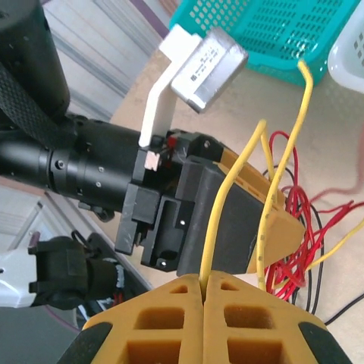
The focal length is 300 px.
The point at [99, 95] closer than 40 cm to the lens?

no

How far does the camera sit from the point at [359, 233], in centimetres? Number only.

32.6

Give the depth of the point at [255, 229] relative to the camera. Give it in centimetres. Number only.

14.3

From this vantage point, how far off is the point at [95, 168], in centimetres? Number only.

18.2

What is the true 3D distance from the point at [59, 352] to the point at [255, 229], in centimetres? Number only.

54.3

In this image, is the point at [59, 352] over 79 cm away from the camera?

no

